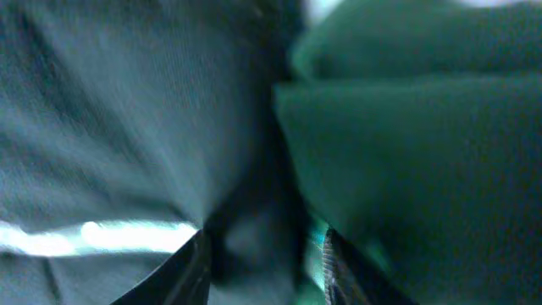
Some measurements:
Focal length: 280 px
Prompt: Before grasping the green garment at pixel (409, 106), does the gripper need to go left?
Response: No.

